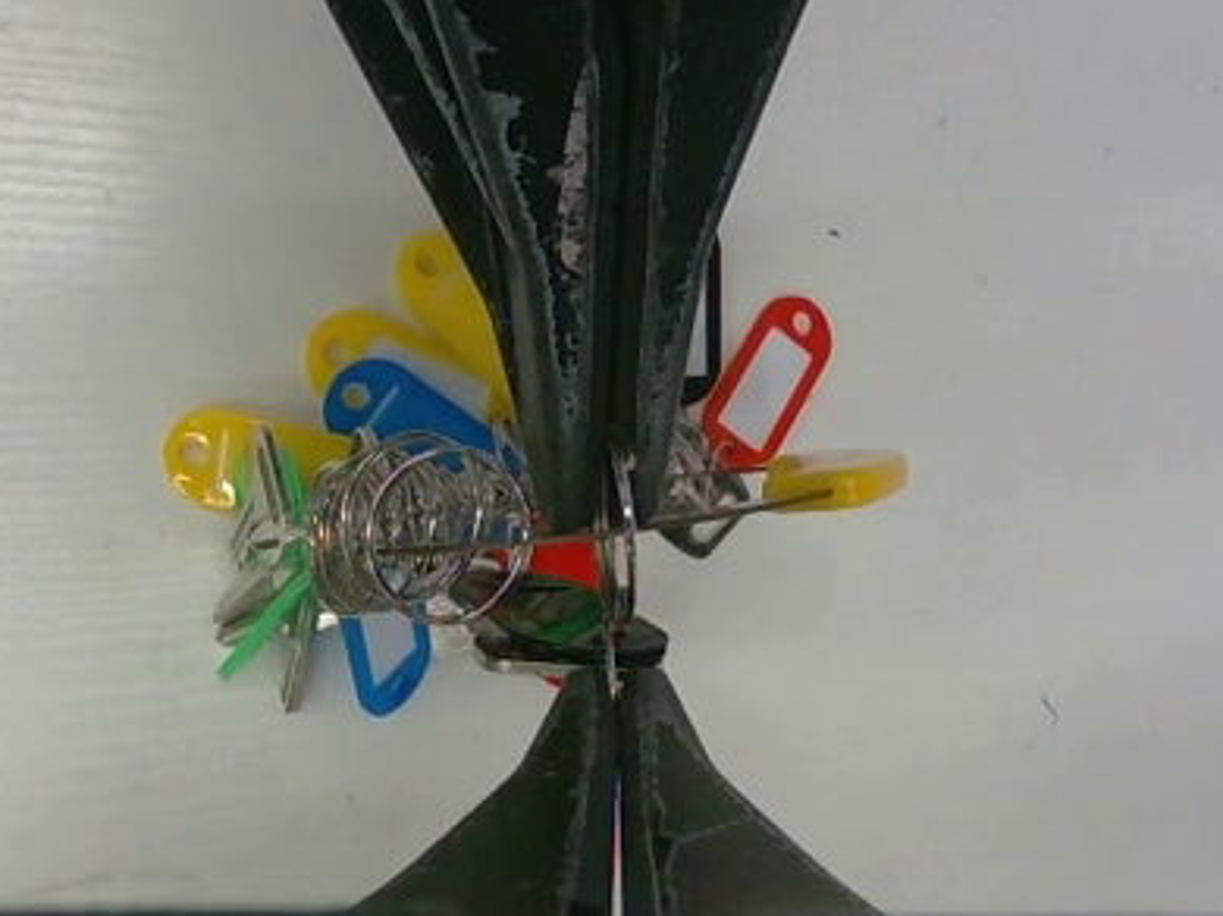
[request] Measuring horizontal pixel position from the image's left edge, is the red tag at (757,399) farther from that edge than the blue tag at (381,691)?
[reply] yes
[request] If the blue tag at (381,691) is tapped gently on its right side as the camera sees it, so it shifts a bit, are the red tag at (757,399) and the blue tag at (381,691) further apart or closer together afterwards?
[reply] further apart
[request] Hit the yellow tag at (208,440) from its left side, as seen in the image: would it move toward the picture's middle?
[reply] yes
